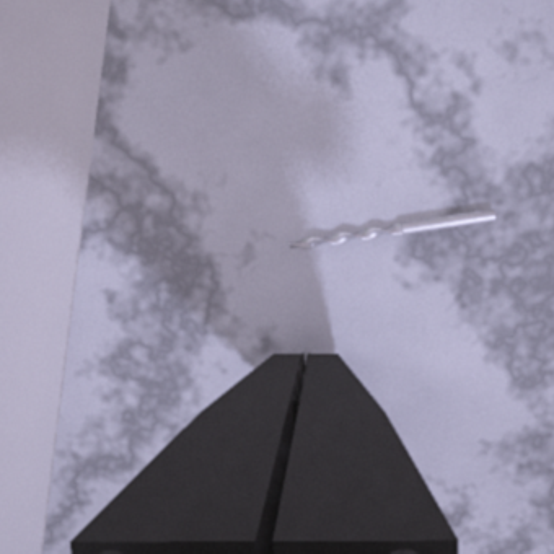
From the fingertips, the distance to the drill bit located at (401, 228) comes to 1.9 inches.
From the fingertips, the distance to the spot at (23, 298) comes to 3.2 inches.
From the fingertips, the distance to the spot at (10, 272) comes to 3.4 inches.
